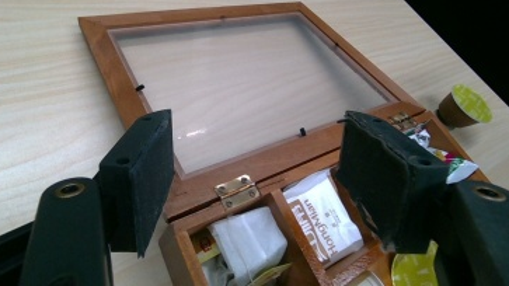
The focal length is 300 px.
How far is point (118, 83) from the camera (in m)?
0.215
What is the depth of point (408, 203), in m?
0.069
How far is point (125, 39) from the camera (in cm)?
26.4
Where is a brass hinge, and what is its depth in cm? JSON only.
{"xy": [237, 191], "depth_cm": 17.6}
